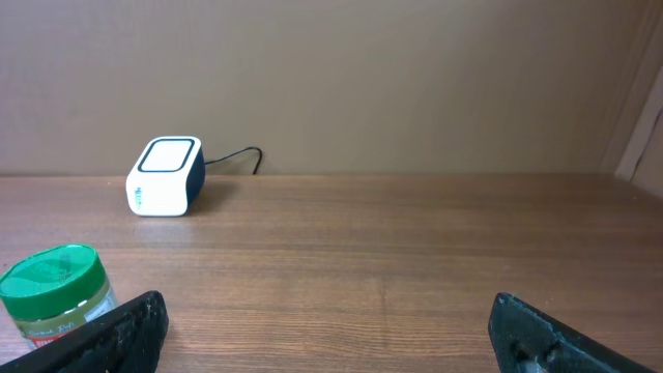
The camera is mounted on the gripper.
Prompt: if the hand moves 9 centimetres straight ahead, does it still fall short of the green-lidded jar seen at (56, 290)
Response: Yes.

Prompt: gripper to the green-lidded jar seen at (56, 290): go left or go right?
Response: Left.

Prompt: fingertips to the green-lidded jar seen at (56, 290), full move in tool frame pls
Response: Left by 20.5 centimetres; down by 10.4 centimetres; forward by 12.1 centimetres.

